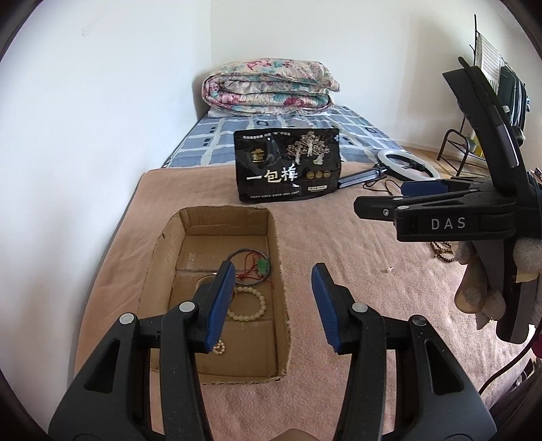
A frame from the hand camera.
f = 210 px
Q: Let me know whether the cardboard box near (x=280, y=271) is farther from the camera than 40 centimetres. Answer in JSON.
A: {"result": false}
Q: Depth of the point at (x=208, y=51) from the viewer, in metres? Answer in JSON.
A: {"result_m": 1.047}
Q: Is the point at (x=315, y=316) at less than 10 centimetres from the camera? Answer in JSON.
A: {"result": false}
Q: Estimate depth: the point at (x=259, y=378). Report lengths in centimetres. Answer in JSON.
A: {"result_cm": 18.5}
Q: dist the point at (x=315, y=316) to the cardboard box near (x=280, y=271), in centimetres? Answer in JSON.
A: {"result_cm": 8.8}
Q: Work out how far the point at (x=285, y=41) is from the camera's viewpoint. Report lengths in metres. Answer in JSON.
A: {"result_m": 1.119}
